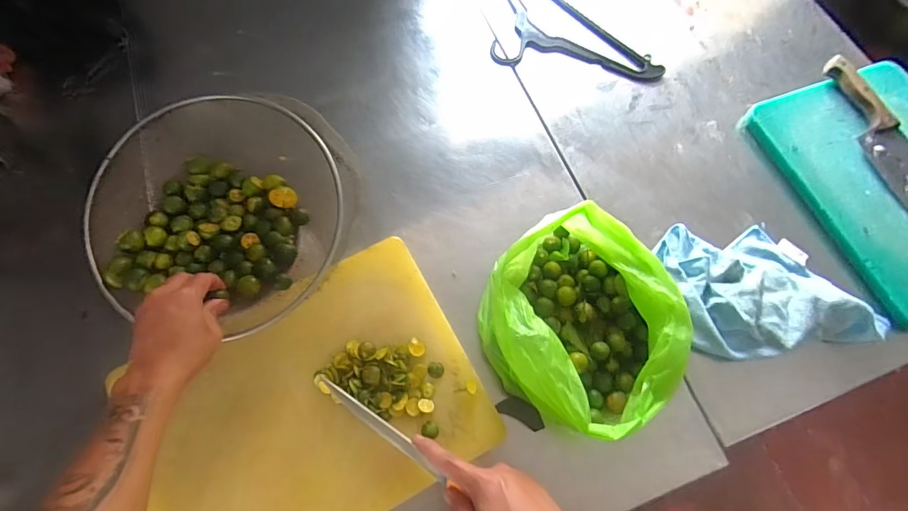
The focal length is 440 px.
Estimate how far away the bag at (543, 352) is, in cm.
54.0
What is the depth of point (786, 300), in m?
0.58
